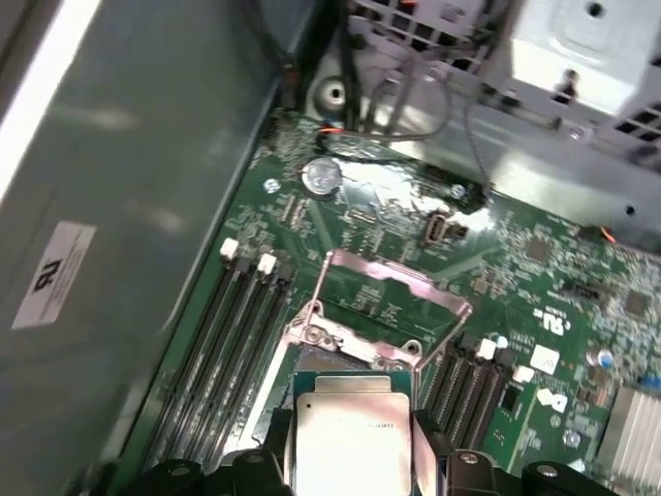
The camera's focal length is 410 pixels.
depth of the cpu cover located at (398, 273) Answer: 21.7 centimeters.
If you measured from the camera, would the point at (562, 76) or the point at (10, 148) be closer? Answer: The point at (10, 148).
Quick check: how far is the point at (39, 132) from the point at (10, 148)? Answer: 0.5 centimeters.
